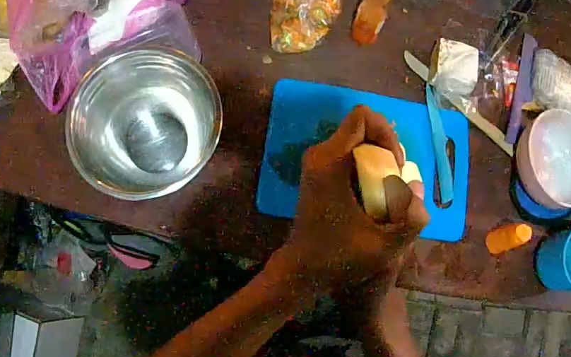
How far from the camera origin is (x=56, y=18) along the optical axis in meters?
0.52

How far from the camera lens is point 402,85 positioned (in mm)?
639

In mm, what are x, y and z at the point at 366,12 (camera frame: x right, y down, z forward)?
(119, -233, 578)

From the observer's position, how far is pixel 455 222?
1.922ft

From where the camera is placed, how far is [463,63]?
59.4cm

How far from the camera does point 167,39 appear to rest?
0.60 metres

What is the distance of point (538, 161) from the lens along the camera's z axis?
611mm

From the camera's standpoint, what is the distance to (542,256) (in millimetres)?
585

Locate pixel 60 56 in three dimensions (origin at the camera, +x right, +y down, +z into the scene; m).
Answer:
(-0.319, -0.174, 0.544)

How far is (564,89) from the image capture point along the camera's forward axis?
609 mm

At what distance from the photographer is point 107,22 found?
57.8cm
